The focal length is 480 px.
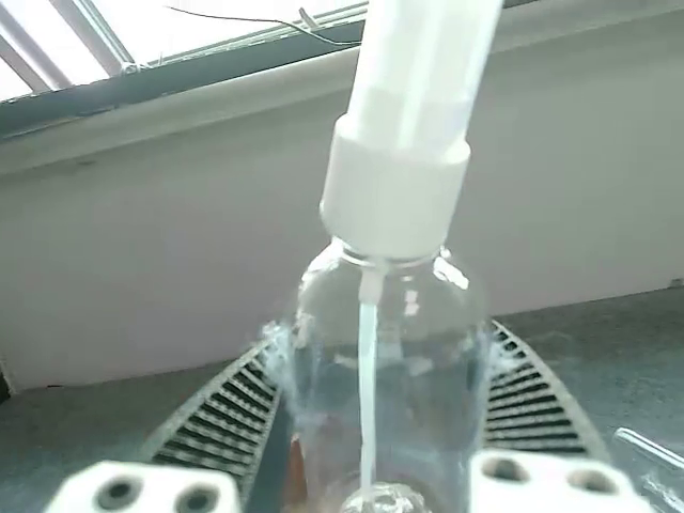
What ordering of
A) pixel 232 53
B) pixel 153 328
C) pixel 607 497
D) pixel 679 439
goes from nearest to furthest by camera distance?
pixel 607 497
pixel 679 439
pixel 232 53
pixel 153 328

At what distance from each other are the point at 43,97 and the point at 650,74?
0.495 m

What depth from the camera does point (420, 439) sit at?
10.0 centimetres

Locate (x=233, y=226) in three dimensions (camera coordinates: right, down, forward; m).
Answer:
(-0.104, -0.027, 0.466)

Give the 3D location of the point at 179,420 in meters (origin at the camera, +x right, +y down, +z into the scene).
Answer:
(-0.030, 0.031, 0.091)

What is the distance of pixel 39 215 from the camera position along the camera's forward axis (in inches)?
18.97

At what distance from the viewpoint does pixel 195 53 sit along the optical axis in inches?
15.61

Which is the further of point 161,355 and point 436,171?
point 161,355

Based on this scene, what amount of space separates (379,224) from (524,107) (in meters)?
0.375

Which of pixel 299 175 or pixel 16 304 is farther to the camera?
pixel 16 304

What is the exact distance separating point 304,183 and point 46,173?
24.9cm

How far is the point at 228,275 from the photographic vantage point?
19.12 inches

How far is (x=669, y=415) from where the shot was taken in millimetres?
299

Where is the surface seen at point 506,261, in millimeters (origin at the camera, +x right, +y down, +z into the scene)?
(155, 7, 454)

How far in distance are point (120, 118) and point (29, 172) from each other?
134mm

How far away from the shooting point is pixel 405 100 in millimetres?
71

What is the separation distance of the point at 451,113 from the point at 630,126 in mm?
407

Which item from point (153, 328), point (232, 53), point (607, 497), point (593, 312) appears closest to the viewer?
point (607, 497)

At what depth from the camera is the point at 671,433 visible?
0.935ft

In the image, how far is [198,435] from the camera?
0.088 metres

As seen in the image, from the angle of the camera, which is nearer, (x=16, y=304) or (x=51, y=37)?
(x=51, y=37)

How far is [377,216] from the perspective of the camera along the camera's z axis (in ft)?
0.258

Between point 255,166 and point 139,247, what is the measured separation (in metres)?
0.150
